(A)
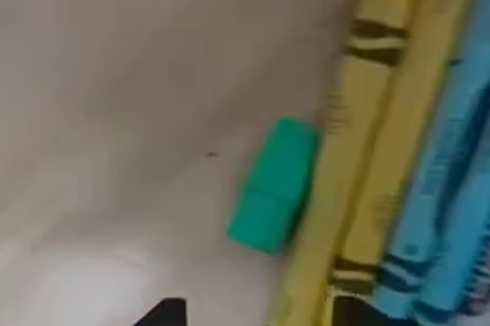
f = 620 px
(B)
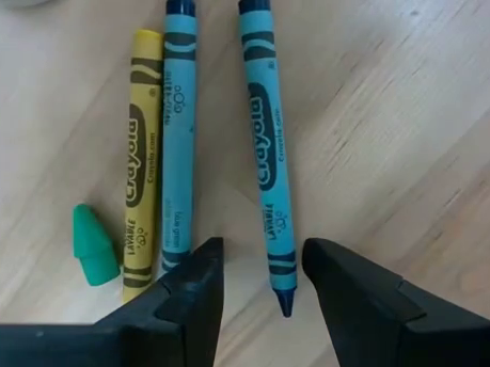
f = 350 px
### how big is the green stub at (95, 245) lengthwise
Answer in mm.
25

